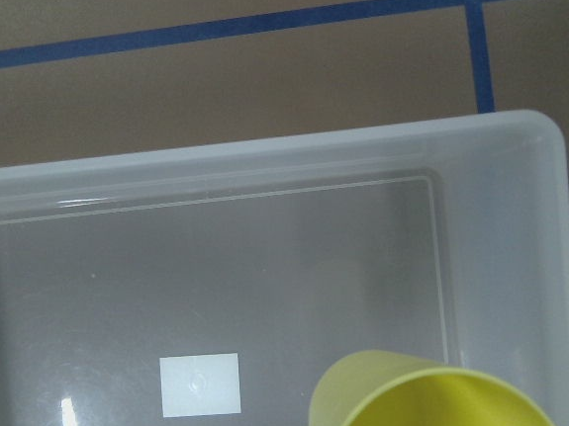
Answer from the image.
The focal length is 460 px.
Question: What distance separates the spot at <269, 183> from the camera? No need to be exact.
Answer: Approximately 26cm

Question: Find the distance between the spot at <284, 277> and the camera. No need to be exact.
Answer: Approximately 26cm

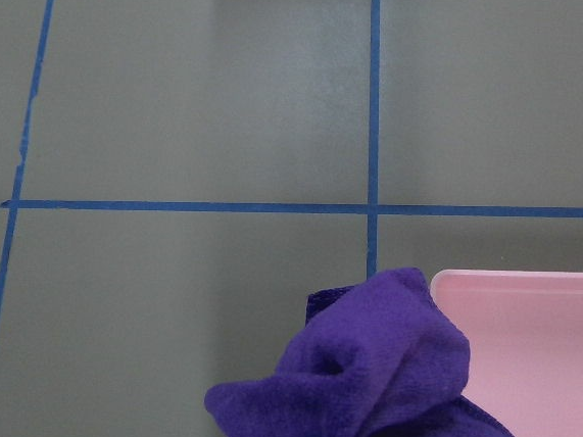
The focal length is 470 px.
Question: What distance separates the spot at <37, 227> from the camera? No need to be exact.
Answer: Approximately 53cm

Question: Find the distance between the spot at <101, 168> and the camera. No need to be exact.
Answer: Approximately 53cm

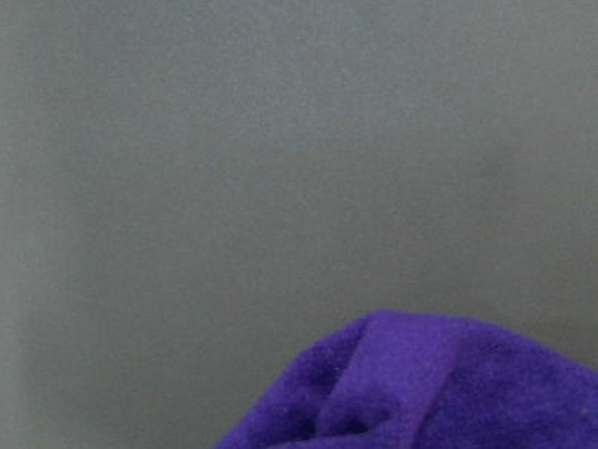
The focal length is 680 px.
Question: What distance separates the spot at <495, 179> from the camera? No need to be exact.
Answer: Approximately 18cm

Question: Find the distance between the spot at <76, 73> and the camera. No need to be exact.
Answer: Approximately 18cm

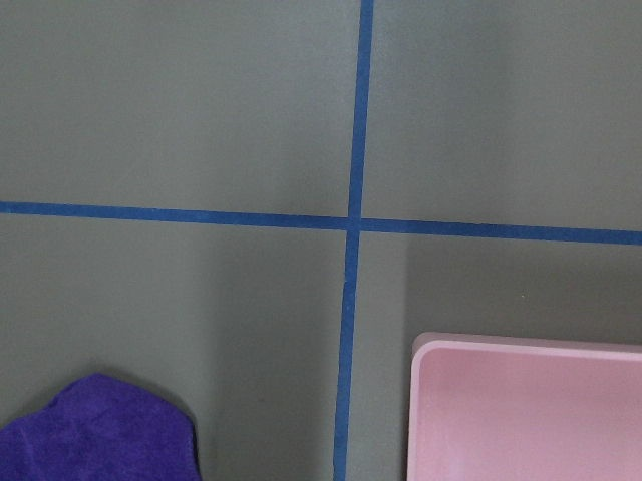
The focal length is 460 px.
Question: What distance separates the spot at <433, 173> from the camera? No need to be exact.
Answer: Approximately 36cm

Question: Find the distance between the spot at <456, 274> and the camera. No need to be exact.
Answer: Approximately 35cm

